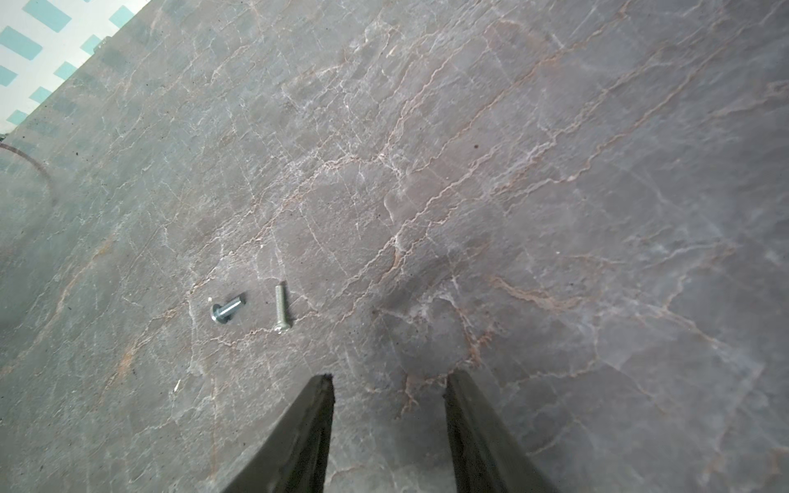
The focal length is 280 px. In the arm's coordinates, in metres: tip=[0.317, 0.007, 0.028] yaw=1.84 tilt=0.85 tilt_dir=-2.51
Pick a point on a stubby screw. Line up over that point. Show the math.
Stubby screw: pixel (283, 324)
Spot straight below the gripper: (408, 387)
Offset right in the picture ≈ -0.067 m
Offset up in the picture ≈ 0.023 m
Picture right, in the arm's axes = (cos(yaw), sin(yaw)) = (cos(1.84), sin(1.84)) = (-0.266, 0.964)
Picture up, in the arm's axes = (-sin(yaw), cos(yaw)) = (-0.964, -0.266)
Move = offset right × picture right + offset up × picture up = -0.067 × (-0.266, 0.964) + 0.023 × (-0.964, -0.266) = (-0.004, -0.071) m
New position = tip + move = (0.317, 0.007) + (-0.004, -0.071) = (0.313, -0.064) m
Length of the move = √((-0.004)² + (-0.071)²) = 0.071 m
Lined up already (within 0.02 m)? 0.071 ≥ 0.02, so no
